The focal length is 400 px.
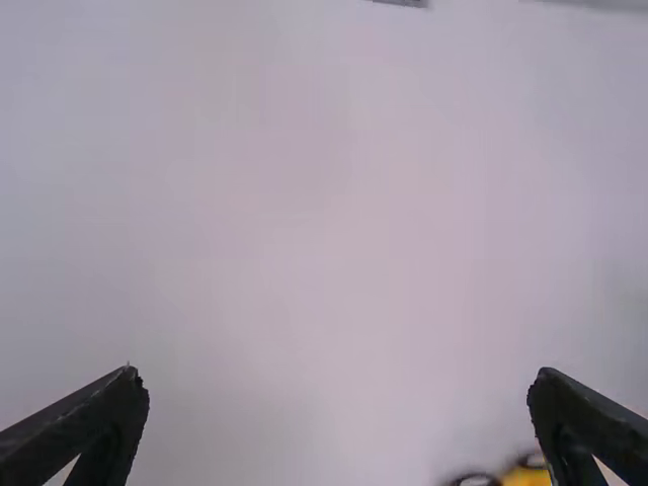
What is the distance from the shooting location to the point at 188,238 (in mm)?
238

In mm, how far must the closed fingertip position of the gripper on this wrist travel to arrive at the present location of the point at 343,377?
145

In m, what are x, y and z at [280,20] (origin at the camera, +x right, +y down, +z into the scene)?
(-0.042, -0.182, 0.315)

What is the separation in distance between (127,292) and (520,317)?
0.839ft

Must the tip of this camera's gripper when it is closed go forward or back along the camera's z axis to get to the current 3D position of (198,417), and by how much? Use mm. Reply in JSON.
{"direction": "forward", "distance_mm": 113}

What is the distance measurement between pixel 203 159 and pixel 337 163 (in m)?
0.092

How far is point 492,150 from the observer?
12.78 inches

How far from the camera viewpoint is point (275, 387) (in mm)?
222

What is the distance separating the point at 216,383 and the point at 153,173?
133 mm

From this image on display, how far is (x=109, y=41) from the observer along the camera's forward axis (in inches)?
10.62

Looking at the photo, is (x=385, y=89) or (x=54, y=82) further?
(x=385, y=89)

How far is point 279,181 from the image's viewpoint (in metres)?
0.266

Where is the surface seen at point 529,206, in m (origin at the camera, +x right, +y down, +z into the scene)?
(0.157, -0.033, 0.315)

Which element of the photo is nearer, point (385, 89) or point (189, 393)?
point (189, 393)

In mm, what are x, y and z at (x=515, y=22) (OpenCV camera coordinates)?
(183, -225, 392)

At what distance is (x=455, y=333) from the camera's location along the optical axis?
0.261 metres

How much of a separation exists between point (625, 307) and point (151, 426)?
341 mm

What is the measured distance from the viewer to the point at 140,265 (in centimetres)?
22.6

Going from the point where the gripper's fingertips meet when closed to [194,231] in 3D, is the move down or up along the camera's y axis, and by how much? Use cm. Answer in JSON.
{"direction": "up", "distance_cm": 4.4}

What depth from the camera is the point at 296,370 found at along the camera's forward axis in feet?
0.749

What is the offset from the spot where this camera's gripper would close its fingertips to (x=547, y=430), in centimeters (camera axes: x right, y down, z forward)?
(4.8, 0.7, -0.7)

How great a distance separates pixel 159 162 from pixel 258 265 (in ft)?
0.300

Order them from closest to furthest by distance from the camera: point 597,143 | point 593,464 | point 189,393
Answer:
point 593,464 < point 189,393 < point 597,143

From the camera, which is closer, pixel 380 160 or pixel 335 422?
pixel 335 422

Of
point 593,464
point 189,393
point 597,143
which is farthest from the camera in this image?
point 597,143

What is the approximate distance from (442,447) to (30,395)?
0.223m

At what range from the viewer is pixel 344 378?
0.233 m
